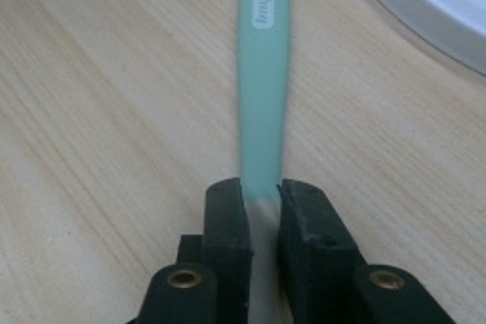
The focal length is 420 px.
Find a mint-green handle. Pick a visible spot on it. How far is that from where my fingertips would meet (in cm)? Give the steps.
Where the fingertips would meet: pixel (256, 212), depth: about 11.2 cm
Mint-green handle: pixel (262, 52), depth: about 13.6 cm
Forward = object depth - fingertip depth = 13.6 - 11.2 = 2.4 cm
Right of the fingertips: about 0.4 cm
Down from the fingertips: about -5.1 cm
Straight-line distance = sqrt(forward^2 + right^2 + down^2) = sqrt(2.4^2 + 0.4^2 + (-5.1)^2) = 5.7 cm
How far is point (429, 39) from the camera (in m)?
0.14
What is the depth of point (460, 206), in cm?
11.6
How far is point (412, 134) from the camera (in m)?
0.13
